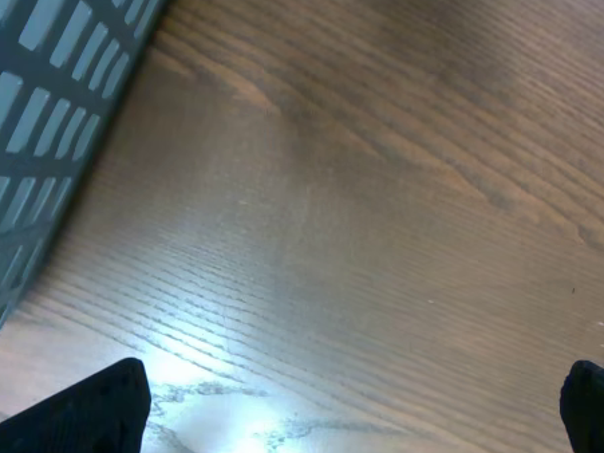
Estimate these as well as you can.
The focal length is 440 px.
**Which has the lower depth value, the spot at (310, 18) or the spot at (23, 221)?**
Should be the spot at (23, 221).

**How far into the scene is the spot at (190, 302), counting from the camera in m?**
It's roughly 0.297 meters from the lens.

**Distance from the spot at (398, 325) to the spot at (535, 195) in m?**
0.143 meters or so.

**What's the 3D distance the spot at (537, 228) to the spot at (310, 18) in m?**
It comes to 0.225 meters.

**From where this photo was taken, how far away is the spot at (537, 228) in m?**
0.313 meters, roughly.

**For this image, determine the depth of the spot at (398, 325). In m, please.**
Its depth is about 0.308 meters.

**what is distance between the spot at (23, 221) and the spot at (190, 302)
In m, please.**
0.106 meters

